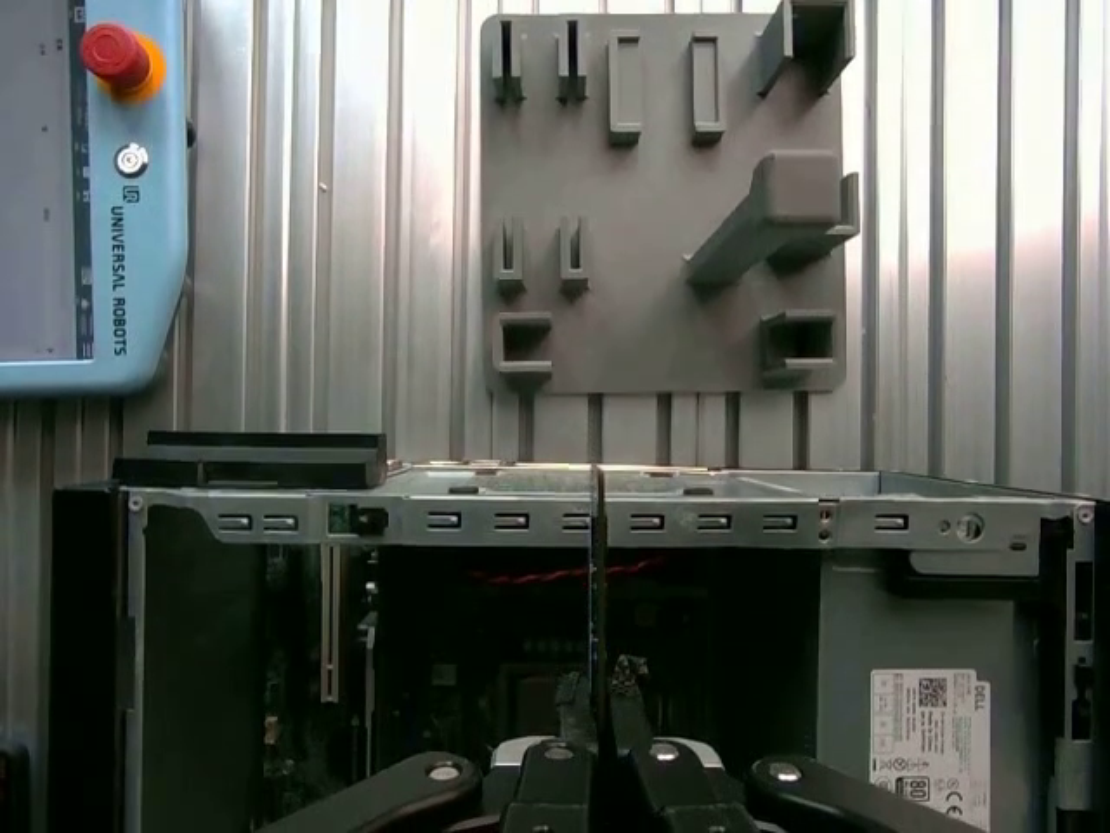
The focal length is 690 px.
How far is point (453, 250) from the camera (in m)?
0.395
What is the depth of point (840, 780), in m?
0.105
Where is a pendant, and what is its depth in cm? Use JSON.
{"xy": [70, 209], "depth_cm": 36.5}
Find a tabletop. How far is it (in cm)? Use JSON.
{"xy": [349, 209], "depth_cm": 39.5}
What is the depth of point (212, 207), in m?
0.394
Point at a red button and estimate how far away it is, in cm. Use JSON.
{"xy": [113, 52], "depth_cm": 34.1}
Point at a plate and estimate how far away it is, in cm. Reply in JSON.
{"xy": [659, 228], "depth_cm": 38.9}
